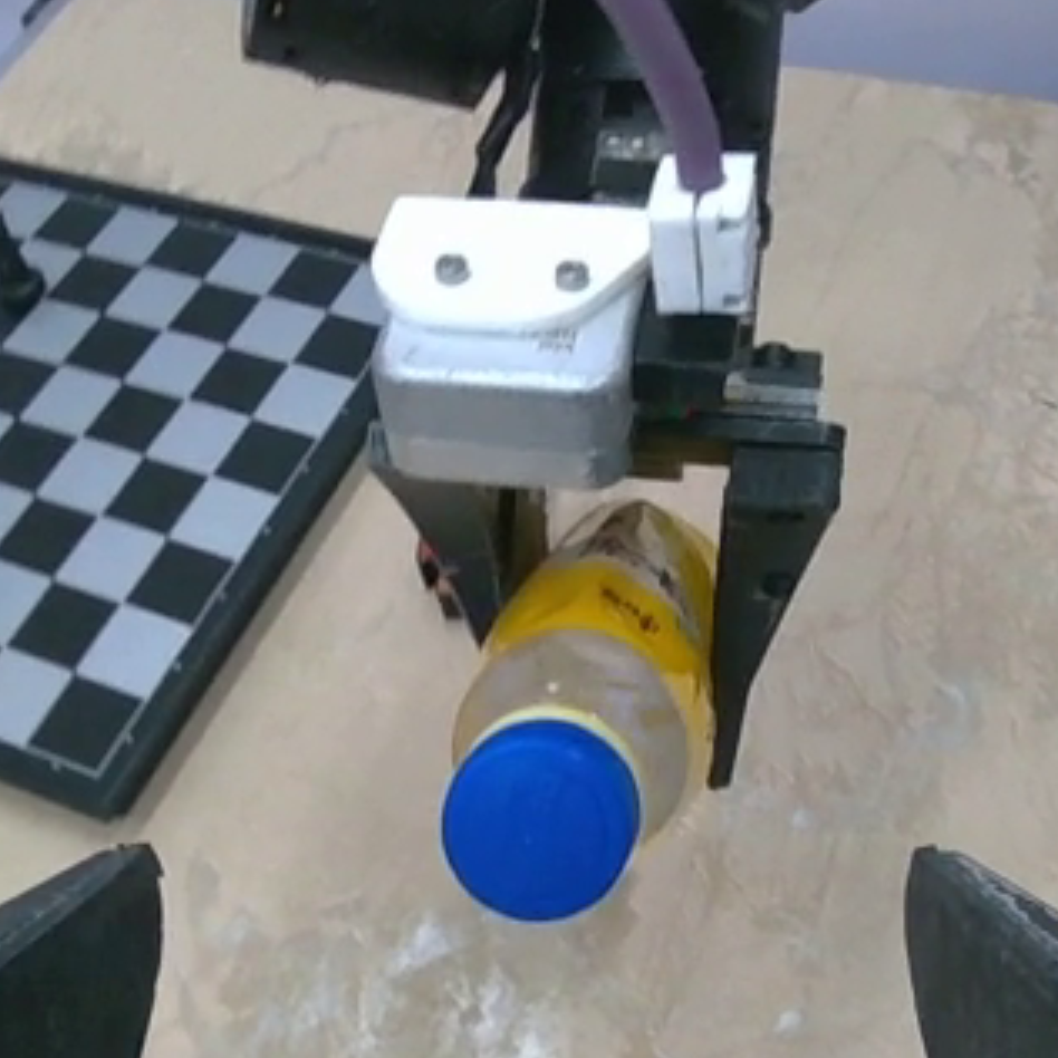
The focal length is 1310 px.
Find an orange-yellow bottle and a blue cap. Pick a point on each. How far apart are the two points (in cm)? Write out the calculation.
Orange-yellow bottle: pixel (584, 731), depth ~ 20.7 cm
Blue cap: pixel (547, 798), depth ~ 20.1 cm
Difference across the image ~ 1.1 cm
Depth difference = 20.7 - 20.1 = 0.6 cm
Straight-line distance = sqrt(difference across the image**2 + depth difference**2) = sqrt(1.1**2 + 0.6**2) = 1.3 cm
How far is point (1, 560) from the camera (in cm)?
55.4
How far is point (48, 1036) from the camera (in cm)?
11.7
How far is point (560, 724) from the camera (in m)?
0.208
